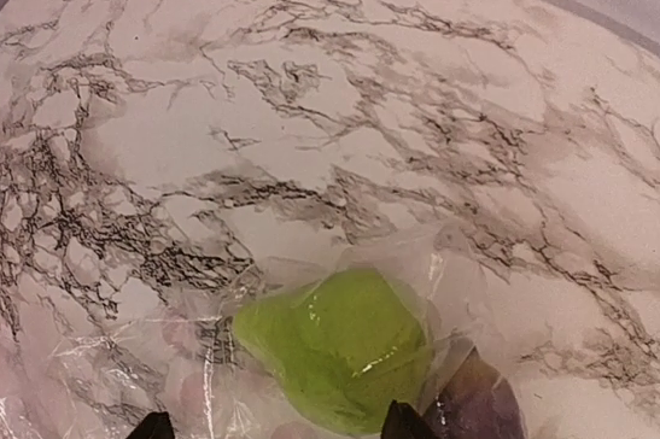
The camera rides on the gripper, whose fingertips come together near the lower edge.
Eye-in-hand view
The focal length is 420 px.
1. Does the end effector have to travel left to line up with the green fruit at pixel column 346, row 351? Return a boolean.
False
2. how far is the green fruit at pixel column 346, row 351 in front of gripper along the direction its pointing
Around 47 millimeters.
